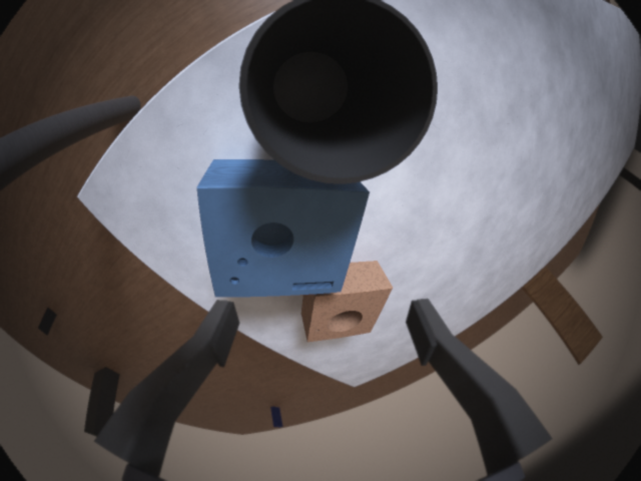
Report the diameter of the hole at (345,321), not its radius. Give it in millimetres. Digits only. 43
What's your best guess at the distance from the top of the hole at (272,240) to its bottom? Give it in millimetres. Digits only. 15
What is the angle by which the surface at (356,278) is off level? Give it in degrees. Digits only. 90
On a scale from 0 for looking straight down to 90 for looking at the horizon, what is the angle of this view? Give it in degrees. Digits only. 39
